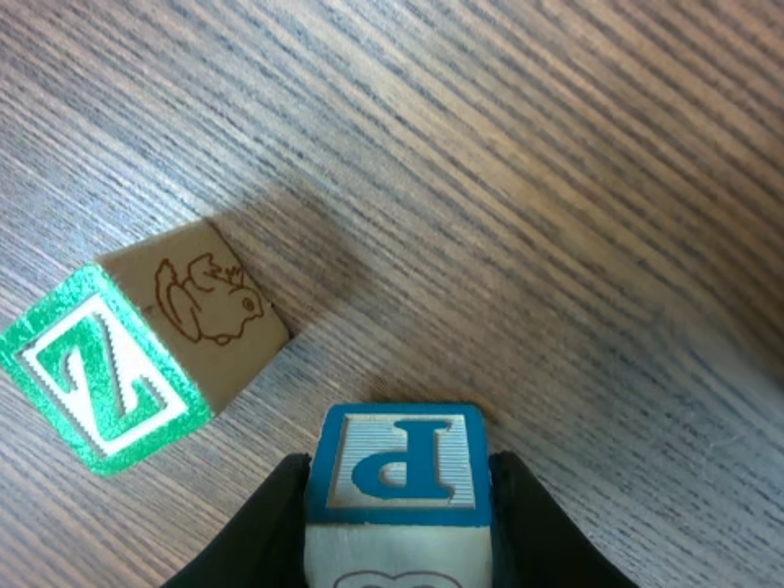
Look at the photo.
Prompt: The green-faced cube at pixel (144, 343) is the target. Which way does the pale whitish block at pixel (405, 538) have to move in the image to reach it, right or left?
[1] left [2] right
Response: 1

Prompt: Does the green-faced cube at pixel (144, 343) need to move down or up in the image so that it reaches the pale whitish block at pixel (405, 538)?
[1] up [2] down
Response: 2

